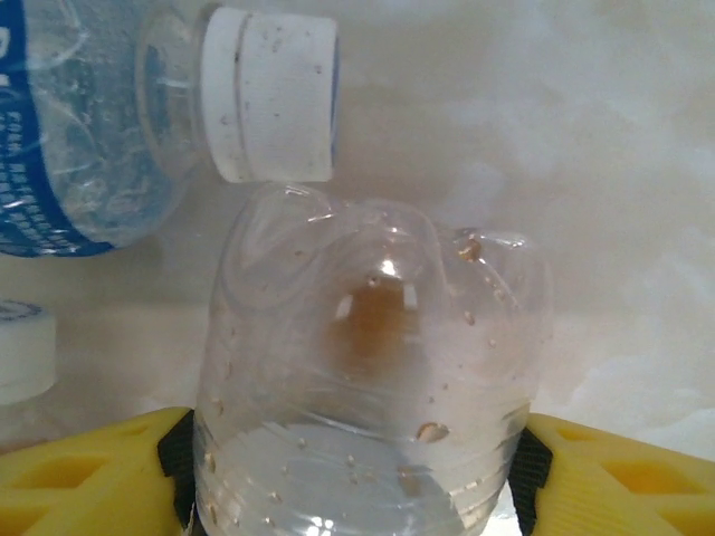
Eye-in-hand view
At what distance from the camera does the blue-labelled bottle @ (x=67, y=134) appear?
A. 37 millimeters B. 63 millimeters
B.
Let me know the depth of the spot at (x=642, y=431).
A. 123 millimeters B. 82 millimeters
A.
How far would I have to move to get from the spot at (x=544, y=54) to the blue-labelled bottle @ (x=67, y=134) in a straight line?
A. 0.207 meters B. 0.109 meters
B.
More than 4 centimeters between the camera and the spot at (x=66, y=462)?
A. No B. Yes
B.
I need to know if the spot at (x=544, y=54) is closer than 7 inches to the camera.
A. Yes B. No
A.
